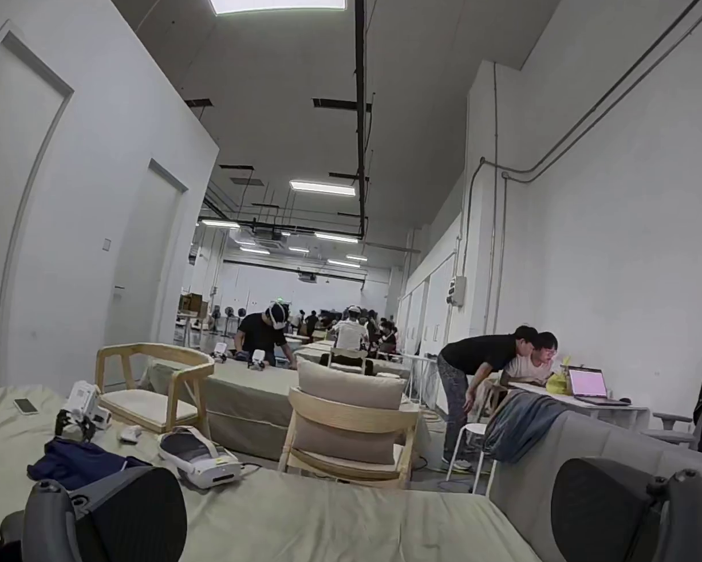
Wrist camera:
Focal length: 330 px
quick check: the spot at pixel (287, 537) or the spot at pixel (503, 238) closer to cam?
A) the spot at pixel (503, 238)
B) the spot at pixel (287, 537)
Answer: B
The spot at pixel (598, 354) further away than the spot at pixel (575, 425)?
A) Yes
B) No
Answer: A
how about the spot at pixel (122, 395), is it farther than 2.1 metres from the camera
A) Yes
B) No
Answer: B
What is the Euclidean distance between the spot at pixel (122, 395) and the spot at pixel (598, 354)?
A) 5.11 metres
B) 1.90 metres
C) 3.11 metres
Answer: C
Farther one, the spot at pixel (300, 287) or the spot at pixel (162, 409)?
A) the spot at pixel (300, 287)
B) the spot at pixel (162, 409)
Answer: A
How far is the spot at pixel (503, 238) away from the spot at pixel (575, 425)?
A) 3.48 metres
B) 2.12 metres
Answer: A
